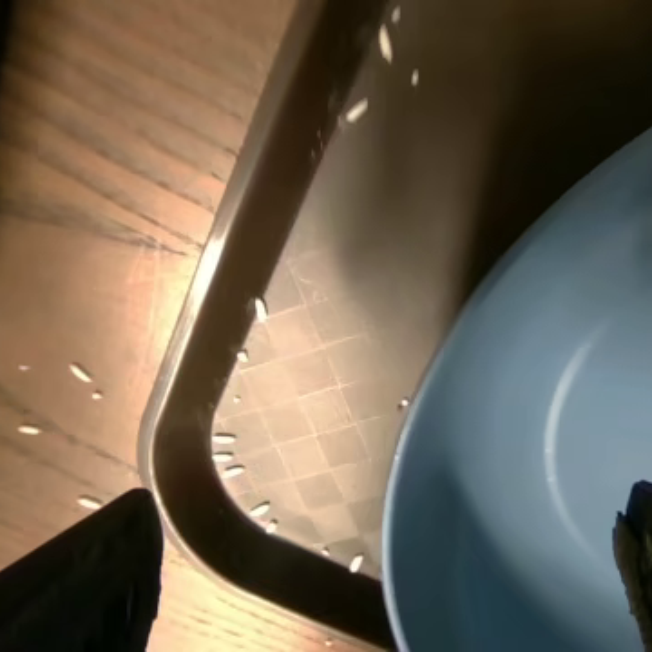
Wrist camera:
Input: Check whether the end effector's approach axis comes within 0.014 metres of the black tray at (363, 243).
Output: Nope.
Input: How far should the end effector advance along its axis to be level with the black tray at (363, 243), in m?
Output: 0.074
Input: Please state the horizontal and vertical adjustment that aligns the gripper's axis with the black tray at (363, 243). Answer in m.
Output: 0.005 to the left / 0.027 up
